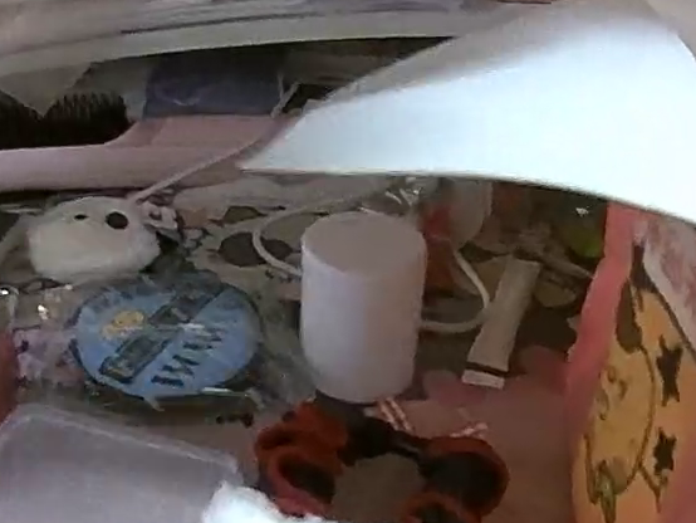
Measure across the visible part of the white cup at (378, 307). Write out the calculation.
True span: about 3.8 cm
Edge pixels: (300, 306), (421, 309)
Apparent span = sqrt((421 - 300)^2 + (309 - 306)^2) = 121 px
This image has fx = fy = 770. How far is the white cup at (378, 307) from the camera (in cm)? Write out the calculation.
Depth = focal length * true span / apparent span = 770 * 3.8 / 121 = 24.2 cm
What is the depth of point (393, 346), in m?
0.247
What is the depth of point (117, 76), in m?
0.392
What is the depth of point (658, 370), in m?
0.145
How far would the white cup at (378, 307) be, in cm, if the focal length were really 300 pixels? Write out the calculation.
Depth = focal length * true span / apparent span = 300 * 3.8 / 121 = 9.4 cm
